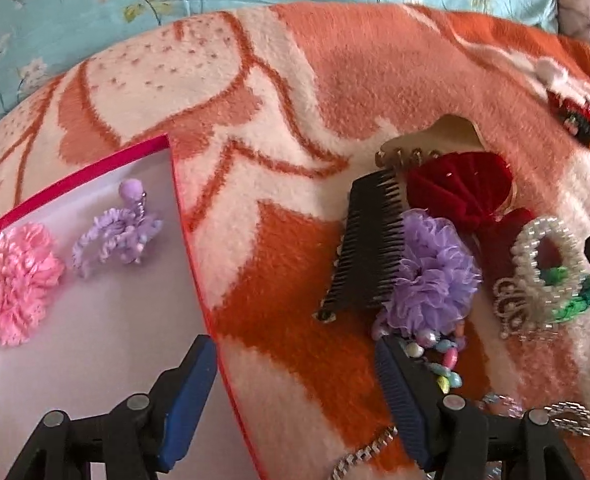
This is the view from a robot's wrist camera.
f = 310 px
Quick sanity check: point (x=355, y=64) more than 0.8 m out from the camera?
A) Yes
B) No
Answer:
B)
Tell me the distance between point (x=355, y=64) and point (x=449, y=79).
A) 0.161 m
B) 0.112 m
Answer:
B)
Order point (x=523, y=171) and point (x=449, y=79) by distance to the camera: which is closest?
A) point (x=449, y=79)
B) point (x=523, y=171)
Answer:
B)
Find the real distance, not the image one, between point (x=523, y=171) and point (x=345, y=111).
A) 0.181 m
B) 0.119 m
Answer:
A)
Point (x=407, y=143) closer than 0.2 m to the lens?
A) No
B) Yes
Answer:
A)
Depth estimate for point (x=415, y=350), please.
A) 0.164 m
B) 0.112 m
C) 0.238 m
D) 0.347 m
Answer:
A)
